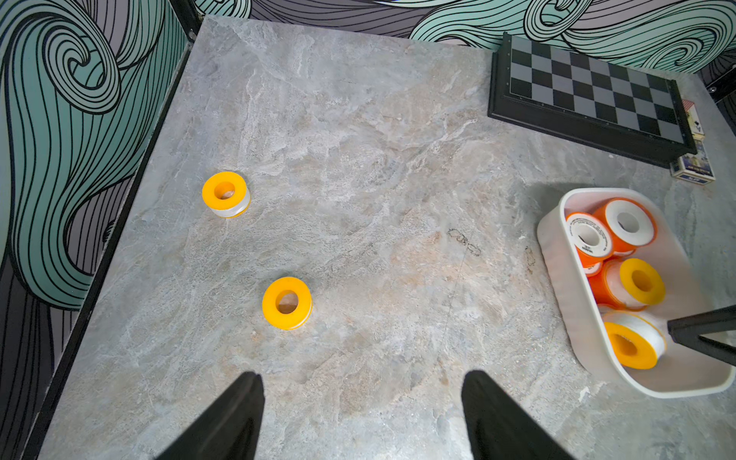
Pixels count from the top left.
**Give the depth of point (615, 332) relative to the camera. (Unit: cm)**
Roughly 32.5 centimeters.

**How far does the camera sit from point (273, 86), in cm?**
Roughly 48.4 centimeters.

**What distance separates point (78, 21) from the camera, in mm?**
Roughly 321 millimeters.

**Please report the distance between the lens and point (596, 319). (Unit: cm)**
Roughly 30.7 centimeters.

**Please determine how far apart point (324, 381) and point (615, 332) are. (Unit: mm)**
Roughly 371 millimeters.

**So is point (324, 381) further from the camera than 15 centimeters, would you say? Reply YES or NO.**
YES.

